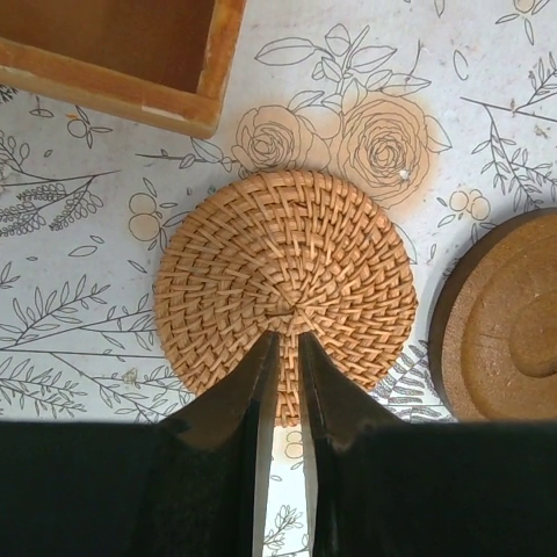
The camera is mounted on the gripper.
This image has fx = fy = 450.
distance camera the wooden coaster at (545,316)
Give it in metres. Format: JSON

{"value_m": 0.193}

What's the approach distance from the fingertips to the woven coaster at (290,254), in metres? Format: JSON

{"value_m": 0.030}

The wooden coaster at (545,316) sideways from the fingers: how far, in metres? Format: JSON Count left as positive.

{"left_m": -0.111}

